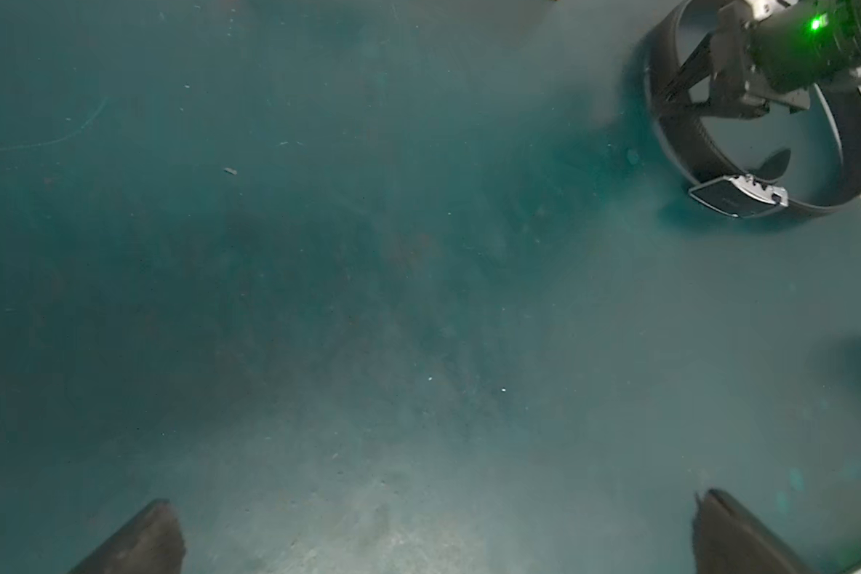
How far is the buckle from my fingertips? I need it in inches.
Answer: 17.6
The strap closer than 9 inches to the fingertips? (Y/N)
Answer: N.
